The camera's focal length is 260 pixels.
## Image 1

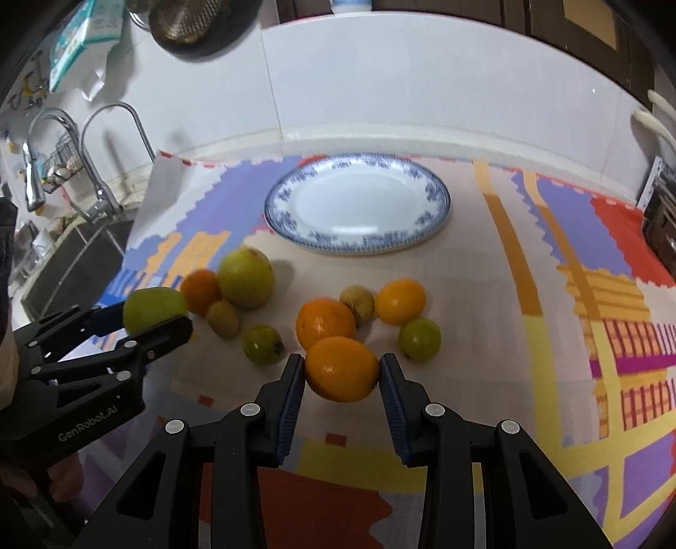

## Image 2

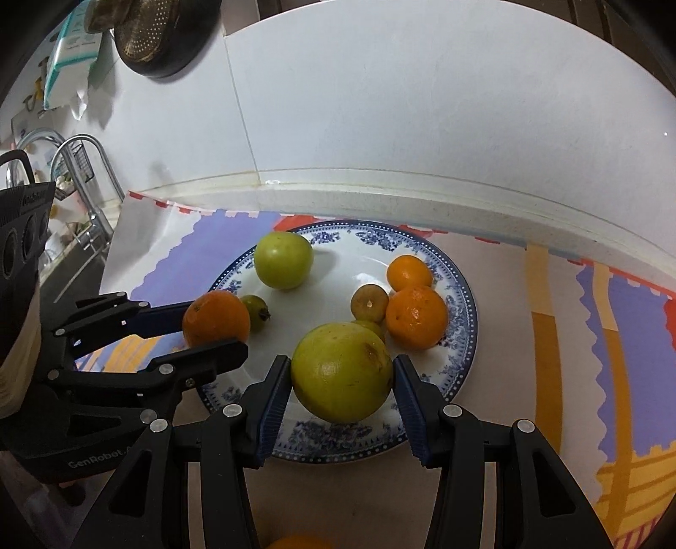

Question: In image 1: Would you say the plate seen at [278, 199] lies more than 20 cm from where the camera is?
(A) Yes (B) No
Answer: (A)

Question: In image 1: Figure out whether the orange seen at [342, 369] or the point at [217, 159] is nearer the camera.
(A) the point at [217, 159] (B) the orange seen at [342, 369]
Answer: (B)

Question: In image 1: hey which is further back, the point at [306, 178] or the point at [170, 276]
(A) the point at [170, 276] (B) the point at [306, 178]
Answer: (B)

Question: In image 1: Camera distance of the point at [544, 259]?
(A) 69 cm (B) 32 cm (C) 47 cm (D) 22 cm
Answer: (D)

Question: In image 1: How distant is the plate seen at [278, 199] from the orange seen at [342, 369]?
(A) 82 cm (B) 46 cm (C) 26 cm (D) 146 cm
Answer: (C)

